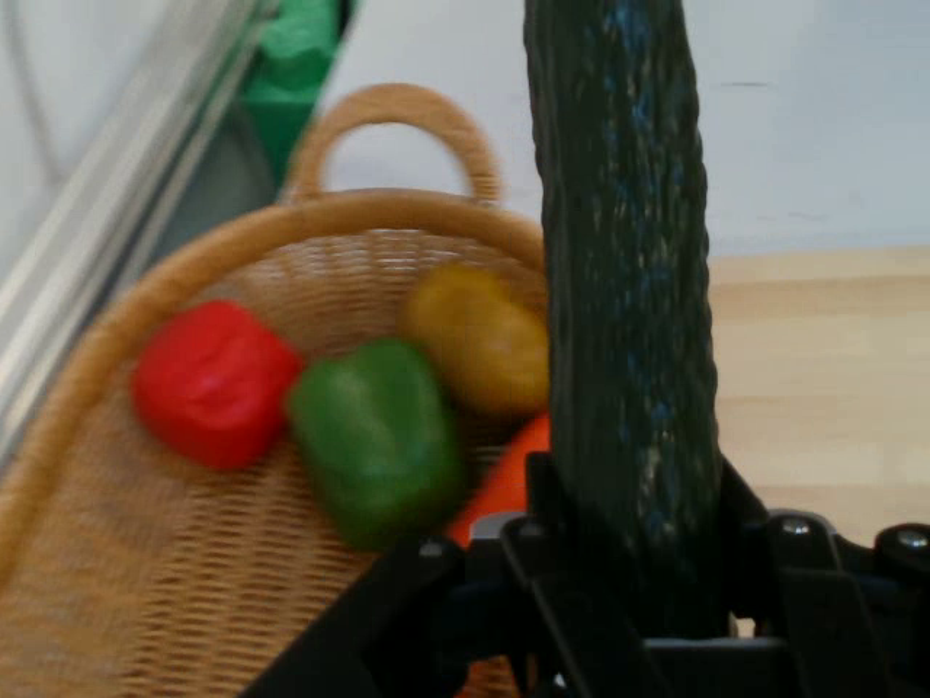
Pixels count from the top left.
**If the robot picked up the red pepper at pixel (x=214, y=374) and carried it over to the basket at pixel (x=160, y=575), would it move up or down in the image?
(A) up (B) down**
B

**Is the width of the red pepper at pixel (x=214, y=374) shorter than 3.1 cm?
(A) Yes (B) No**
B

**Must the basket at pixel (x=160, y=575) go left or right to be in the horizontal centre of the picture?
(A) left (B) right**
B

